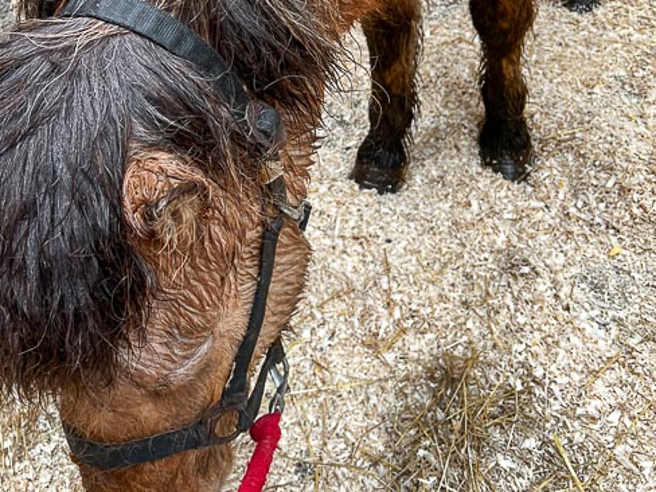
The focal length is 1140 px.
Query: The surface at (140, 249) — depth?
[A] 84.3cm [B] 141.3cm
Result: [A] 84.3cm
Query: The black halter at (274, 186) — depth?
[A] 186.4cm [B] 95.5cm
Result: [B] 95.5cm
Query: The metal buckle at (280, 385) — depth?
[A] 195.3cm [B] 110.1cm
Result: [B] 110.1cm
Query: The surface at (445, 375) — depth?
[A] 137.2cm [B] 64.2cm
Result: [A] 137.2cm
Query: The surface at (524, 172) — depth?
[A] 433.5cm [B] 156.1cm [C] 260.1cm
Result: [B] 156.1cm
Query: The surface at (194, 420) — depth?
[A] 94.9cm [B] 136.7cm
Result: [A] 94.9cm
